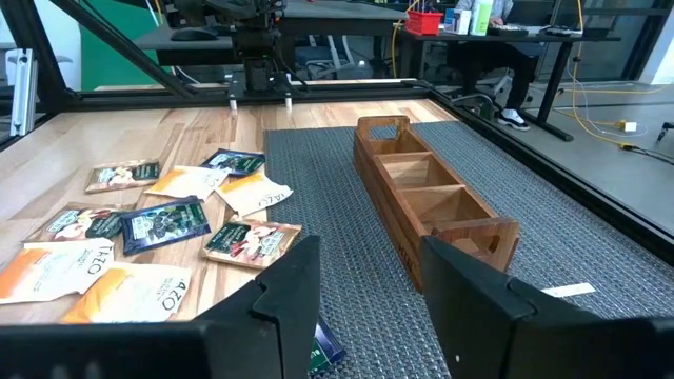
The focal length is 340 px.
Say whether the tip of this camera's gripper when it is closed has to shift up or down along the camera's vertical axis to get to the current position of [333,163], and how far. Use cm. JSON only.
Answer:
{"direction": "up", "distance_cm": 5.6}

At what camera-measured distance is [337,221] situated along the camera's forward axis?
358 mm

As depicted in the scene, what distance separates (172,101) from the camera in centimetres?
65.2

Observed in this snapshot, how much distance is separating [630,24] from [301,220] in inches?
199.19

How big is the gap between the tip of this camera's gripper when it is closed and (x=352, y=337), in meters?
0.157

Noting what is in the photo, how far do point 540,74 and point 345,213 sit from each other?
13.330ft

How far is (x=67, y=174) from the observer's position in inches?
16.78

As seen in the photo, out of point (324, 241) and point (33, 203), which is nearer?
point (324, 241)

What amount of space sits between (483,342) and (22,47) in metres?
0.776

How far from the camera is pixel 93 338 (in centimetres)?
3.4

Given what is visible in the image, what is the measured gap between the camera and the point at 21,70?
543 mm

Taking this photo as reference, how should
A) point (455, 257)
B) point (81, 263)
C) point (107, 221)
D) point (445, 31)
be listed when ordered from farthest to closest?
point (445, 31), point (107, 221), point (81, 263), point (455, 257)

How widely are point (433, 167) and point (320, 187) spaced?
0.442 feet

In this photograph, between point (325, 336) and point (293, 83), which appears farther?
point (293, 83)

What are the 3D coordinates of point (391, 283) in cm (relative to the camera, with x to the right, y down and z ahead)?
(4.1, 7.8, 28.6)

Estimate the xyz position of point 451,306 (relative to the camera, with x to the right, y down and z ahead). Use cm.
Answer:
(2.6, 2.8, 8.1)

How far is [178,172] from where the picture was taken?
1.433ft

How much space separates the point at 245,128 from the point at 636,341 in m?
0.585

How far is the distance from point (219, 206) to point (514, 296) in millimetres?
352

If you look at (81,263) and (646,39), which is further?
(646,39)

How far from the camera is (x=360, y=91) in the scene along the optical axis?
75.9 centimetres

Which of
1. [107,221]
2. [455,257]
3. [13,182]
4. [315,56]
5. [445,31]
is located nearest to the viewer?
[455,257]

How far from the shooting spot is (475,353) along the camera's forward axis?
0.071m

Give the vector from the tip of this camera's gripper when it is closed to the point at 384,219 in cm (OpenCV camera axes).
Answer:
(3.4, 1.1, 24.2)

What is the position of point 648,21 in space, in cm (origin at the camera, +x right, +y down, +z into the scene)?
(339.5, -187.9, 375.0)

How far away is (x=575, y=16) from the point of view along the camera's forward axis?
101.69 inches

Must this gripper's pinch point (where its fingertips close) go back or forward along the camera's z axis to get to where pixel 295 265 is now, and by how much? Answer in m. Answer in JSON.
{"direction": "back", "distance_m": 0.028}
